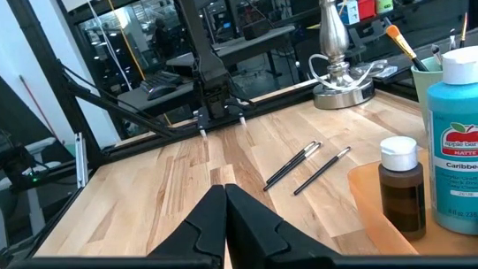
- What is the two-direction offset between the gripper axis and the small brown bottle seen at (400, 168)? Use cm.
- right 16.2 cm, down 5.0 cm
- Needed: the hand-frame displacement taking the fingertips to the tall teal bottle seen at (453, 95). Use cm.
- right 18.2 cm, up 1.5 cm, forward 12.2 cm
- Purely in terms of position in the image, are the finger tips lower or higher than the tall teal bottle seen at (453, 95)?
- lower
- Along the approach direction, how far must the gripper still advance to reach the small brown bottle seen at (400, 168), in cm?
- 12.8 cm
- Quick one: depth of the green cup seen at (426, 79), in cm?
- 36.2 cm
